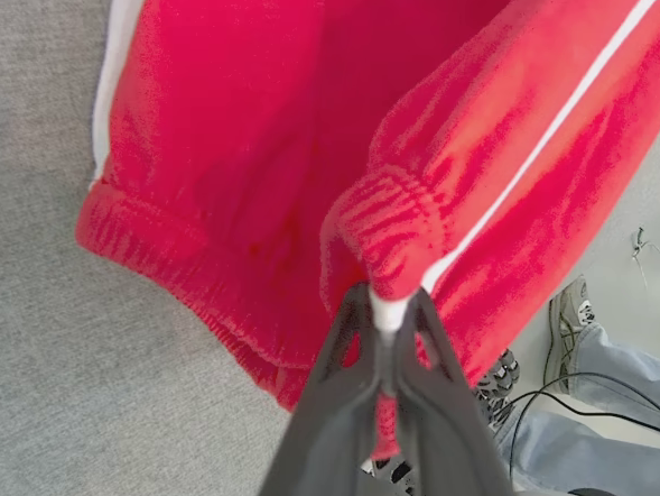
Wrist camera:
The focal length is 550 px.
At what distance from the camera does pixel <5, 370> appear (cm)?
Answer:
About 16.4 centimeters
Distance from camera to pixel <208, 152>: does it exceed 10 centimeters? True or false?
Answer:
True
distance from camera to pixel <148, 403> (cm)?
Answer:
About 19.9 centimeters
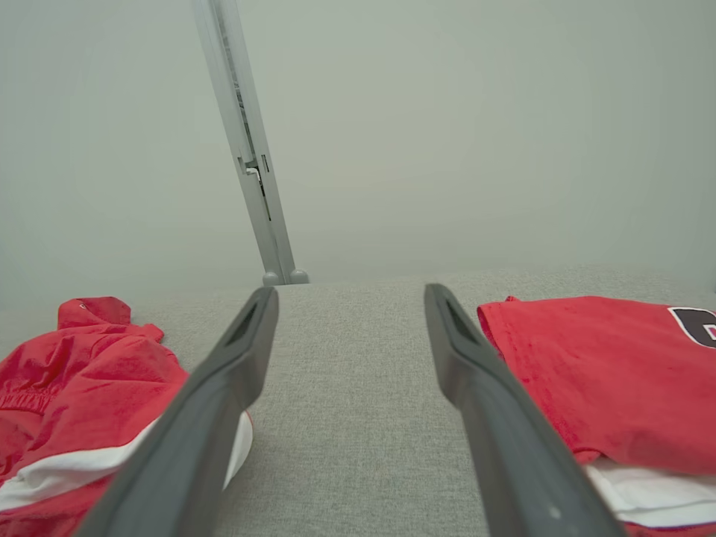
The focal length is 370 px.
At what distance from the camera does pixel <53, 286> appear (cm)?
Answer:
About 90.5 centimeters
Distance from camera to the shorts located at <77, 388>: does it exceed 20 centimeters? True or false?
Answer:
True
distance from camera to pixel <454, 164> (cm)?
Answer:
About 71.8 centimeters
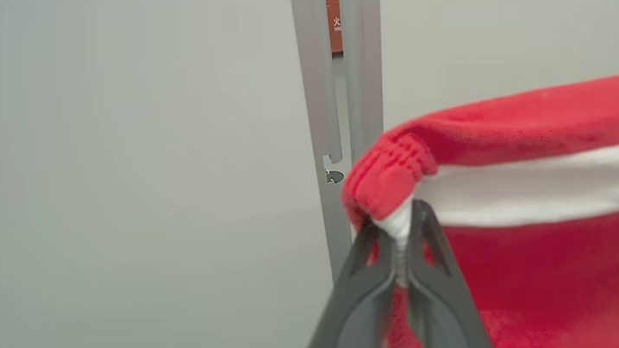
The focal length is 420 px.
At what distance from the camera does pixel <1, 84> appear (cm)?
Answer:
About 37.2 centimeters
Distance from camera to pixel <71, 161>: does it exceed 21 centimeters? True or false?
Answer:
True
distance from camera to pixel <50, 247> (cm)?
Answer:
About 44.5 centimeters
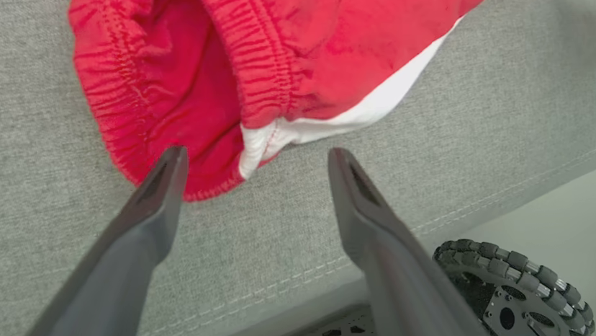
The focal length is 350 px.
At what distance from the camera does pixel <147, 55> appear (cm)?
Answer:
About 10.8 centimeters
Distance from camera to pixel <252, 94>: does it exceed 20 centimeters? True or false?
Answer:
False
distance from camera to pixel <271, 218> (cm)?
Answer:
About 15.7 centimeters
